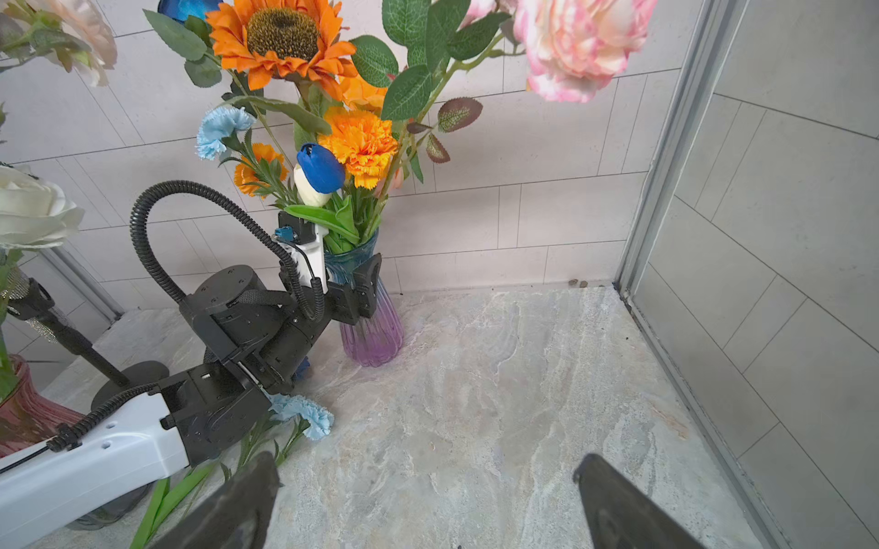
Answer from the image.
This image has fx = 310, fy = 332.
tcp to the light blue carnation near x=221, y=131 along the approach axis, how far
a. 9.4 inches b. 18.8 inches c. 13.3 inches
a
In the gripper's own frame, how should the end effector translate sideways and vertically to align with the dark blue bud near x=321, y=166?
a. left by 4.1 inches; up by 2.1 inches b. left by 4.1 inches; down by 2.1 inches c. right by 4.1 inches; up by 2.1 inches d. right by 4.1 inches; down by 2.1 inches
a
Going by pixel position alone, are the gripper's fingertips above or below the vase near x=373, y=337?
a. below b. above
a
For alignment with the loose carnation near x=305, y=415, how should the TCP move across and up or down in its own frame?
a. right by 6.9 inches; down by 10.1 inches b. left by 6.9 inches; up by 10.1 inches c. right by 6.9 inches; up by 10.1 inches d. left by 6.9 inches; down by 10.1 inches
d
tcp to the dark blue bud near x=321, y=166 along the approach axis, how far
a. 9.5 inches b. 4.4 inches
a
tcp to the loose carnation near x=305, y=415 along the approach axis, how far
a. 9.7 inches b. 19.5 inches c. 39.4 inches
a
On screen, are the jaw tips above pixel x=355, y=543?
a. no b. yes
b
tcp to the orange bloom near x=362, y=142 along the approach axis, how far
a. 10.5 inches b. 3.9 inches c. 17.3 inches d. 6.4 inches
a
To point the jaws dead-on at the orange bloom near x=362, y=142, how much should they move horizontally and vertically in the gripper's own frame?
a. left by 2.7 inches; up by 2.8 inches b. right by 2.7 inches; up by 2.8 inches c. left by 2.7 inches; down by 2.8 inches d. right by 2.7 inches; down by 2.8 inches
a
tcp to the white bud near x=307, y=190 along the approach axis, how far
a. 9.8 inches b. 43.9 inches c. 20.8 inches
a
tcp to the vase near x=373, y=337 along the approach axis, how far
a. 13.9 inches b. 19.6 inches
a
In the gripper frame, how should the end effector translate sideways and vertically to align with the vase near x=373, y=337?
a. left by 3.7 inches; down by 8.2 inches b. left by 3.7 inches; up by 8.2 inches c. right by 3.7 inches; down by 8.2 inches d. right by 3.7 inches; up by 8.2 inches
a
